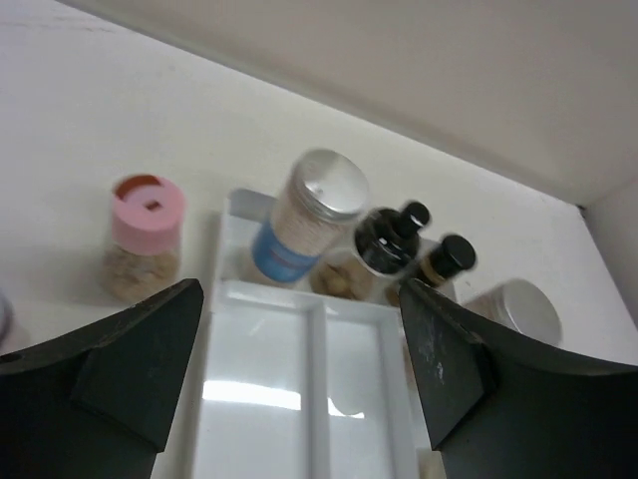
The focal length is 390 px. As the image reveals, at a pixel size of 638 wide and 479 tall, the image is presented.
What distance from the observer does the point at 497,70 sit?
0.572 m

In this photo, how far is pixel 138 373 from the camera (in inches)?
3.93

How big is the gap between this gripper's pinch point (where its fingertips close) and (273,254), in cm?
17.2

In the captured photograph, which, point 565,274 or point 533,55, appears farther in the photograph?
point 565,274

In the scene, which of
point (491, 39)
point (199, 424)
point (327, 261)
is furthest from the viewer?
point (491, 39)

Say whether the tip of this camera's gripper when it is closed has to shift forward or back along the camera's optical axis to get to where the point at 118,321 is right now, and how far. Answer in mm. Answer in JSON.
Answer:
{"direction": "back", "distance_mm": 49}

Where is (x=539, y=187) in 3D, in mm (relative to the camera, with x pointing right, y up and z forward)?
(454, 116, 767)

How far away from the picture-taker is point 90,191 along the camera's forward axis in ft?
1.184

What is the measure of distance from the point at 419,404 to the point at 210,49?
0.543m

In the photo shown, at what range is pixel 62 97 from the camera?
15.82 inches

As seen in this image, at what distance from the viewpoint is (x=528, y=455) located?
64mm

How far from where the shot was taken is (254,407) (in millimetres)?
319

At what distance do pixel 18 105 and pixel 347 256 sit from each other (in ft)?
1.157

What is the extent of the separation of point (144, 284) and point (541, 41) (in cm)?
59.5

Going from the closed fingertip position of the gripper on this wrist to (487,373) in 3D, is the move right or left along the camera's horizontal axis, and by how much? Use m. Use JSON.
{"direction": "right", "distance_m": 0.038}

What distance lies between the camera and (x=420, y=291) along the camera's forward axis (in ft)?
0.410

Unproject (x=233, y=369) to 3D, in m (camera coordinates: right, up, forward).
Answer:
(-0.066, -0.105, 0.328)

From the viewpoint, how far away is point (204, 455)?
28.7cm

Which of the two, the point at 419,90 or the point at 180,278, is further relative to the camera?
the point at 419,90

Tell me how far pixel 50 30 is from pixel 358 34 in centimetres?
38.1

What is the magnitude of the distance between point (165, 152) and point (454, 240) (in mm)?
314

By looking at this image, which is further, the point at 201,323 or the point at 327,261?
the point at 327,261

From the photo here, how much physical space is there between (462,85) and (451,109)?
4.5cm

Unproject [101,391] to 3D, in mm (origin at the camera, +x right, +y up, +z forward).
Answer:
(-46, -32, 83)

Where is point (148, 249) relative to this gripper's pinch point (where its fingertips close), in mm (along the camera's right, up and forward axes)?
(-108, 13, 117)

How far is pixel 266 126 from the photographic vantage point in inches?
20.14

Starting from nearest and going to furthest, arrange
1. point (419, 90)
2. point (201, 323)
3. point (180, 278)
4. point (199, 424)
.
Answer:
point (199, 424), point (201, 323), point (180, 278), point (419, 90)
